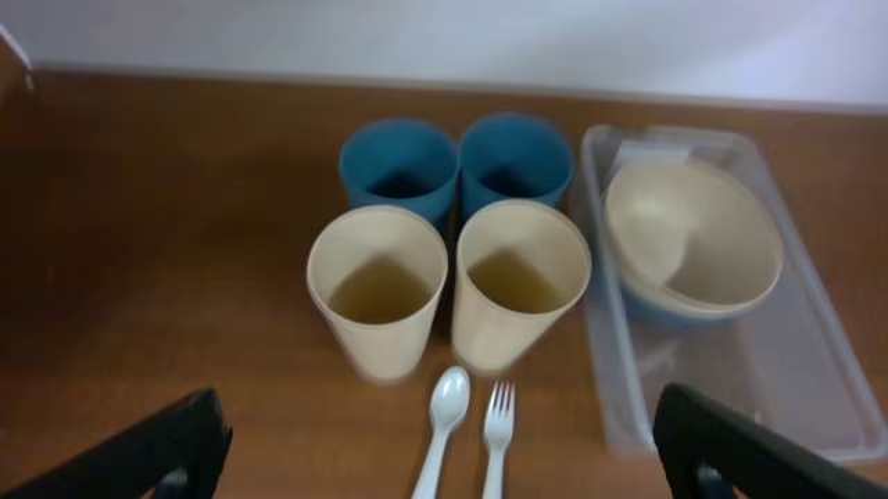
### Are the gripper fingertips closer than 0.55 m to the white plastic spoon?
yes

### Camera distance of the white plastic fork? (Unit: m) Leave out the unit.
0.412

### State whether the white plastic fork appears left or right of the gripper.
right

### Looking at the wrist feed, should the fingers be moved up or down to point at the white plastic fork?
down

